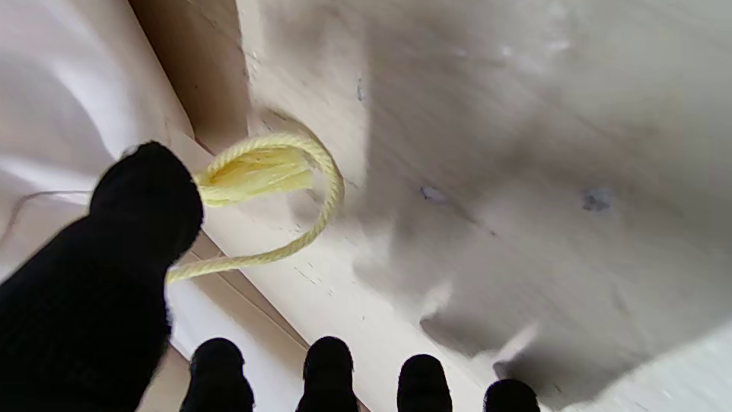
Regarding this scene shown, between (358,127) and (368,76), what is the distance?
0.020 m

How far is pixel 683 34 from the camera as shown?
60 mm

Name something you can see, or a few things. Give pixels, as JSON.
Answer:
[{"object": "yellow cord", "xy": [306, 173]}]

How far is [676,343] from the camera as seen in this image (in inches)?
3.54

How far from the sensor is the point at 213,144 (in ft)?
0.819

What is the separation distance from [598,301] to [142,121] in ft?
0.593

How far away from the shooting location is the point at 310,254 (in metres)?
0.243

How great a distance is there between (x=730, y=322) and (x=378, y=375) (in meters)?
0.237

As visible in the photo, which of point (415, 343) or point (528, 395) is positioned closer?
point (528, 395)

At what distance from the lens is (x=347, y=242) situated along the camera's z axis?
0.190 m

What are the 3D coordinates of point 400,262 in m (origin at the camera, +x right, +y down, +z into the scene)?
(0.013, 0.022, 0.162)

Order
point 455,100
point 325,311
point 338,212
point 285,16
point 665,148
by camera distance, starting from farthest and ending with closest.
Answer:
1. point 325,311
2. point 338,212
3. point 285,16
4. point 455,100
5. point 665,148

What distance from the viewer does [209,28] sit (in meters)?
0.165

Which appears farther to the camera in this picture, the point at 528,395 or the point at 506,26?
the point at 528,395

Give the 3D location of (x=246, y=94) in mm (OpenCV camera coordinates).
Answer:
(-51, -46, 175)

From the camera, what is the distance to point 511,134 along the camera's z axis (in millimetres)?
90

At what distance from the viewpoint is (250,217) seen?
29.4 centimetres

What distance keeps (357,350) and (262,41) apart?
0.221 m
